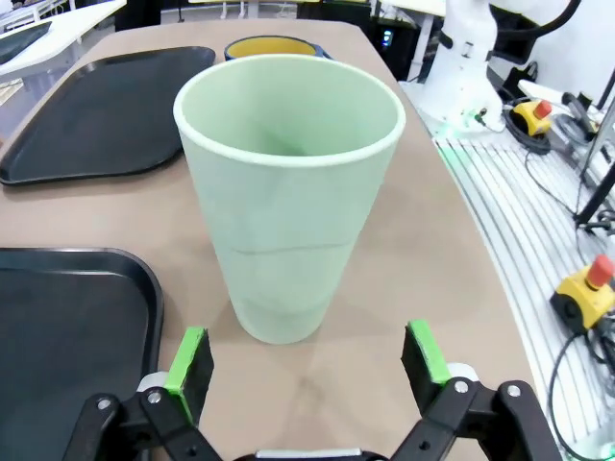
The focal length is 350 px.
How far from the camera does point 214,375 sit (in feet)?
0.674

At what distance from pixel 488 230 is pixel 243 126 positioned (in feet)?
1.543

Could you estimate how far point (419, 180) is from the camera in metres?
0.346

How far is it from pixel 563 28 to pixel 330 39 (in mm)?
2541

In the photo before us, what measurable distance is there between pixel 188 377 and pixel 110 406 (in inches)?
1.11

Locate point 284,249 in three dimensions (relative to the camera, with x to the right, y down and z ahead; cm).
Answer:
(-0.8, 0.5, 13.0)

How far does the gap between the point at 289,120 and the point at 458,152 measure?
0.566 meters

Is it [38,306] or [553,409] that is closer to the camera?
[38,306]

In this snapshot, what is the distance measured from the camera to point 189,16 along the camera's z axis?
121.70 inches

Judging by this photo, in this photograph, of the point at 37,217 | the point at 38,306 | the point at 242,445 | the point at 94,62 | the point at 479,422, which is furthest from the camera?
the point at 94,62

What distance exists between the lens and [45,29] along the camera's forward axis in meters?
0.735

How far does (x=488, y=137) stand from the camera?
26.32 inches

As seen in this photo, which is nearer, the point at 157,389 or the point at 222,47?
the point at 157,389

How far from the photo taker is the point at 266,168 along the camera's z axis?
0.097 metres

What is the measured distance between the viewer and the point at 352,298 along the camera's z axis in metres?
0.251

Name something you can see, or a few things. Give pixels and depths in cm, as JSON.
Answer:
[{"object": "tumbler", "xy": [289, 192], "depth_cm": 10.5}, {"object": "blue mug", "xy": [270, 45], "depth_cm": 27.7}]

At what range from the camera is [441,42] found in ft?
2.011

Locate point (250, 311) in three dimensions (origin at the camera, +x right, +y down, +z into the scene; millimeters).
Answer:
(-32, 42, 191)
